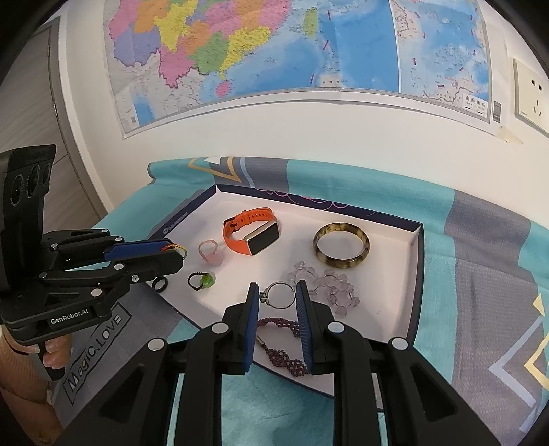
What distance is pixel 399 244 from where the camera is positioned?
0.207m

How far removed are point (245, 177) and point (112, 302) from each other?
0.312m

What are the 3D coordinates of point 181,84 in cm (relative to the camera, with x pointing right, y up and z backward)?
(-19.3, 30.8, -31.1)

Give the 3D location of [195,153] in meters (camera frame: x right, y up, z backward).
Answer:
(-0.179, 0.185, -0.417)

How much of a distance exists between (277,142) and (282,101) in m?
0.071

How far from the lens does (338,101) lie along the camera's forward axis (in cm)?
22.9

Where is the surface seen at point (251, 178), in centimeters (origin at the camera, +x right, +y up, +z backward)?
(-4.3, 10.2, -35.7)

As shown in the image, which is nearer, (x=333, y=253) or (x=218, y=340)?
(x=218, y=340)

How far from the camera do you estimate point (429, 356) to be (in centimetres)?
11.7

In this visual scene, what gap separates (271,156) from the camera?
33.7 cm

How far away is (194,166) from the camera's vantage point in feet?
1.342

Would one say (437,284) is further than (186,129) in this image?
No

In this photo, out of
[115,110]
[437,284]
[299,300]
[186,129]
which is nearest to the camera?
[299,300]

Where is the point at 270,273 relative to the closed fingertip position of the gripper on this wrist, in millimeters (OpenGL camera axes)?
(-7, -1, -80)

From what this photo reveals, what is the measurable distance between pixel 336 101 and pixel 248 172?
0.191 m

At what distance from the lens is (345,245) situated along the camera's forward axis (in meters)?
0.221

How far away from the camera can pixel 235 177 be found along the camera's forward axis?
0.376 m

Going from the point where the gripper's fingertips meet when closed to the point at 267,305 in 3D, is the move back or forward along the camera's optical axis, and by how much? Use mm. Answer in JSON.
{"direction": "forward", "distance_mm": 54}

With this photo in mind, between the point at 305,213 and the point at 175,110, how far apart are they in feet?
1.230

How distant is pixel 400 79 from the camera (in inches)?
6.60

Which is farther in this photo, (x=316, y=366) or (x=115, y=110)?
(x=115, y=110)

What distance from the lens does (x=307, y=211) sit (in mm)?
257

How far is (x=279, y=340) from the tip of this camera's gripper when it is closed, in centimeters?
5.5

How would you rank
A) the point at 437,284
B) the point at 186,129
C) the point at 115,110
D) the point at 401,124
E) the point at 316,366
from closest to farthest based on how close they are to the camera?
the point at 316,366, the point at 437,284, the point at 401,124, the point at 186,129, the point at 115,110

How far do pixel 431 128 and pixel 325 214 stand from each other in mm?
187

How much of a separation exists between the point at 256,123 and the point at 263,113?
0.023 meters

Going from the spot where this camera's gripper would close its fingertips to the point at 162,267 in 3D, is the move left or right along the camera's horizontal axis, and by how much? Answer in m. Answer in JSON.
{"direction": "left", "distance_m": 0.084}
